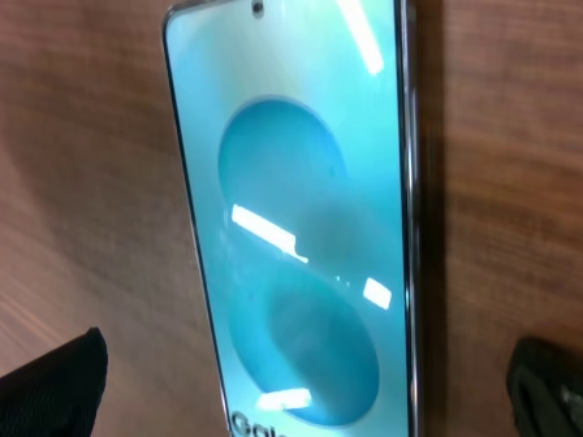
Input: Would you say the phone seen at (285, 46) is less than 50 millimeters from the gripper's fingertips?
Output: No
